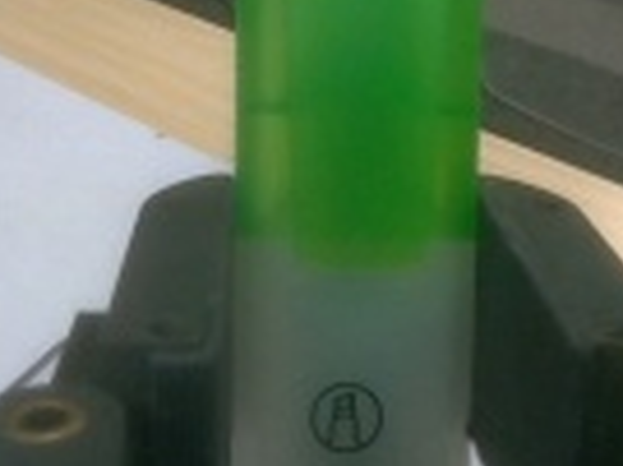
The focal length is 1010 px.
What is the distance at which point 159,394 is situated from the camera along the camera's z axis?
0.222 ft

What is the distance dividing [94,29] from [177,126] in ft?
0.287

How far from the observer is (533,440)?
0.079 metres

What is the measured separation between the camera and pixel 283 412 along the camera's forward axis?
0.085m

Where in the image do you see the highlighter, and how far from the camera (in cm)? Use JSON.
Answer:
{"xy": [357, 209], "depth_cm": 8.2}

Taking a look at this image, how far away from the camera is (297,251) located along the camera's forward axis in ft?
0.272

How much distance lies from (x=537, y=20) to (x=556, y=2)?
0.081 meters

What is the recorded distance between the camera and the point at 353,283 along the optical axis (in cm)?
8.3

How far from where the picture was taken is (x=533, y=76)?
1.624 meters

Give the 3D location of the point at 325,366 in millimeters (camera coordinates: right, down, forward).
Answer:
(1, 11, 84)

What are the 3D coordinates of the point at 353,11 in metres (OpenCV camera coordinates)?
(0.003, -0.018, 0.080)

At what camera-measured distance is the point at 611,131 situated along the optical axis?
5.005 ft

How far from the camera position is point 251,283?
0.085 meters
